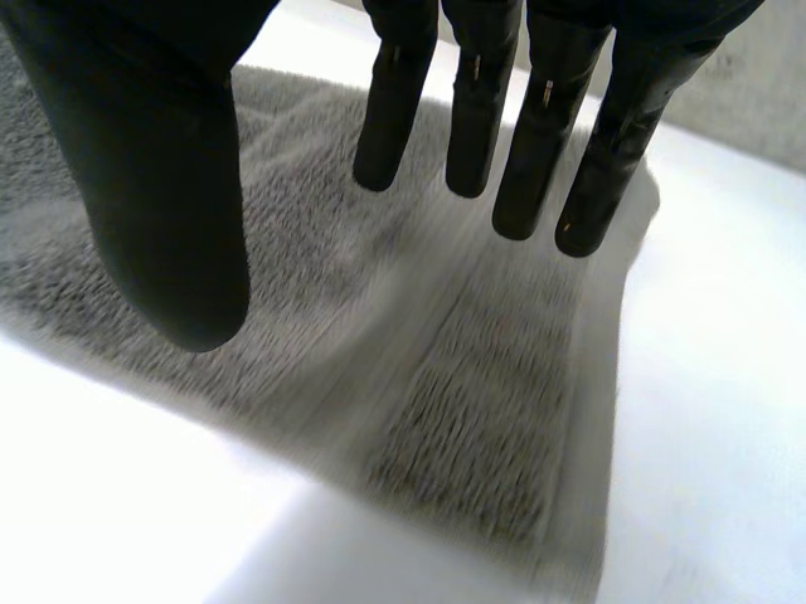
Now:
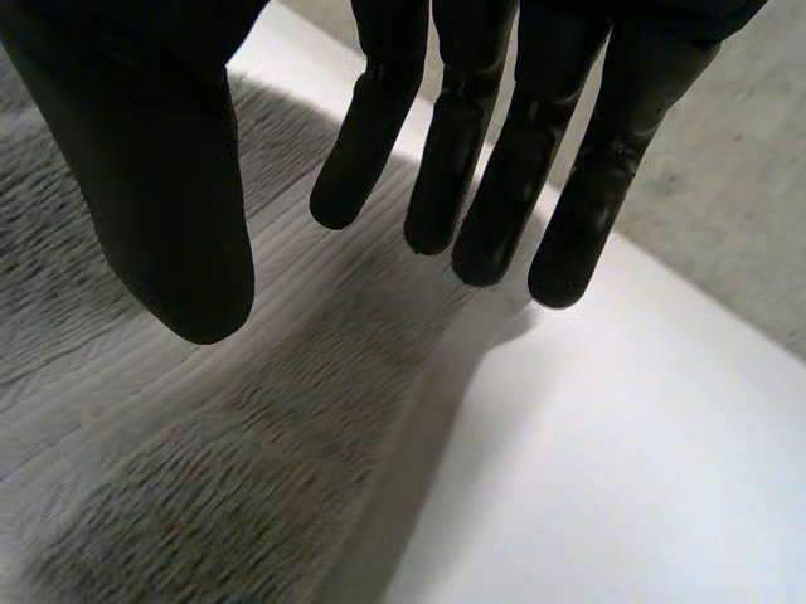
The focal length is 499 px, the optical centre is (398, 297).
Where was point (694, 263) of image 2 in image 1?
[767, 140]
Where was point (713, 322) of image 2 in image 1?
[800, 195]
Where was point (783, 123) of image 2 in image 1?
out of view
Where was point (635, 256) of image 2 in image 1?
[704, 148]
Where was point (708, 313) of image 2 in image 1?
[792, 187]
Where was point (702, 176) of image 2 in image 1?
[762, 50]
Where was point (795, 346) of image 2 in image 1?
out of view
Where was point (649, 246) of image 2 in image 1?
[715, 134]
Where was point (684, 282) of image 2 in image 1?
[760, 162]
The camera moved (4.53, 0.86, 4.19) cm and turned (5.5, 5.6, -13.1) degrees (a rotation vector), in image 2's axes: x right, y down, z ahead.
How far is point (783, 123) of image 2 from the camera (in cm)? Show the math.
Match in image 1: out of view, so can't triangulate
Depth by eye: about 46.3 cm
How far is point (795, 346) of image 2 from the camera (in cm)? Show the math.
Match in image 1: out of view, so can't triangulate
Depth by eye: about 49.4 cm
